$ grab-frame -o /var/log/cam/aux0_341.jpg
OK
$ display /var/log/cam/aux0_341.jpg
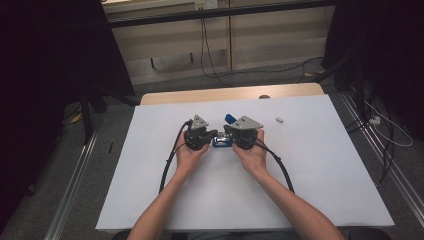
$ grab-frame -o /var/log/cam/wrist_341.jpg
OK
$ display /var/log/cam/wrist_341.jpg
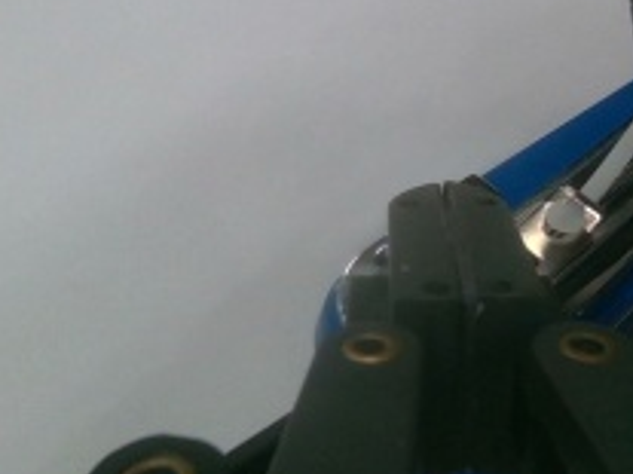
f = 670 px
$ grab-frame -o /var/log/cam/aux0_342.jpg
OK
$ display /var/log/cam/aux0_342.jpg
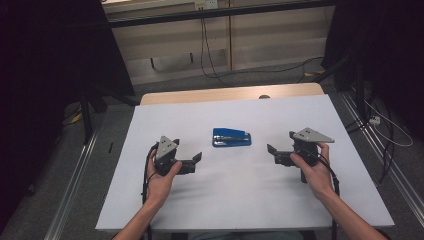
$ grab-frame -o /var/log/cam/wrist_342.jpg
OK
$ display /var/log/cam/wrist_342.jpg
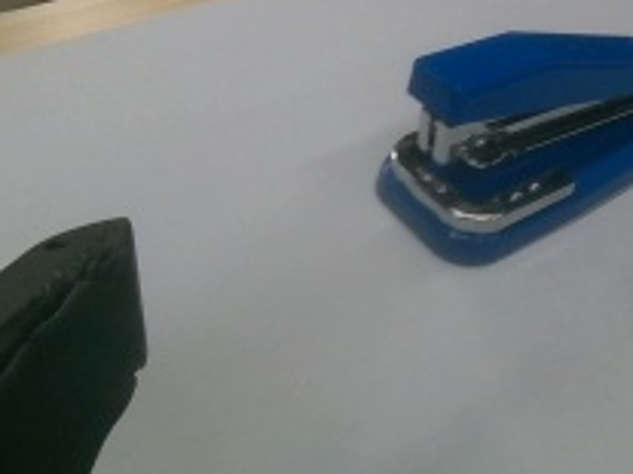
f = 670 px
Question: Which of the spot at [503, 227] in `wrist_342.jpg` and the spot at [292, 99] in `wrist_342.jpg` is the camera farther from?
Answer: The spot at [292, 99] in `wrist_342.jpg` is deeper.

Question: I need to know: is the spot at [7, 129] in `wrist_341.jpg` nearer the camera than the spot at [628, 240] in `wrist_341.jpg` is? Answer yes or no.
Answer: no

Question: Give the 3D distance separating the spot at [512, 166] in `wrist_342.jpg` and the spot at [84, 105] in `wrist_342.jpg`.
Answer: Best guess: 182mm.

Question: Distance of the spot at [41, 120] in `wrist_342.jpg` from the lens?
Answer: It's 283mm away.

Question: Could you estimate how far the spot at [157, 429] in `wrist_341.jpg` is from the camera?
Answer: Somewhere near 133mm.

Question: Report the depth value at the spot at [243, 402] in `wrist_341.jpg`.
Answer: 134mm or so.

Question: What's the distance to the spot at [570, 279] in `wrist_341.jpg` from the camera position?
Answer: The camera is 107mm from the spot at [570, 279] in `wrist_341.jpg`.

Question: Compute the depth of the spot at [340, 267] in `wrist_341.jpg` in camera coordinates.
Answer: Close to 152mm.

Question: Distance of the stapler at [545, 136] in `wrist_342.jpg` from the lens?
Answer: The camera is 220mm from the stapler at [545, 136] in `wrist_342.jpg`.

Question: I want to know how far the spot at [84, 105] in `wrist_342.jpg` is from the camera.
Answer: 290mm, roughly.

